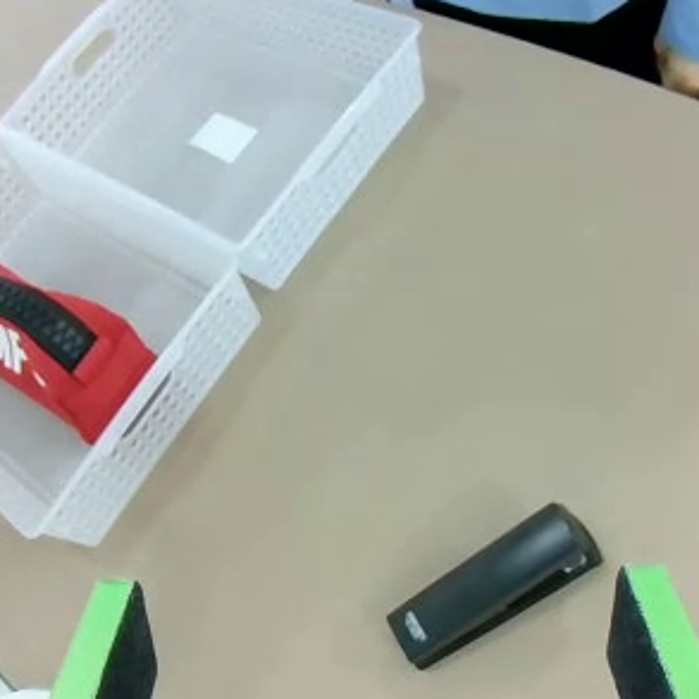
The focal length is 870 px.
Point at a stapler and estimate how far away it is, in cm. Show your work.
Position in the image: (492, 585)
Edges: (398, 646), (584, 528)
Size in pixels = sqrt((584 - 398)^2 + (646 - 528)^2) = 220 px
Real size: about 11.5 cm
Depth = focal length * real size / size in pixels = 870 * 11.5 / 220 = 45.5 cm
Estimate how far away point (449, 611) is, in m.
0.431
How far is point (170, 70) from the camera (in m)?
0.729
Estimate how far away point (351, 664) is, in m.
0.475
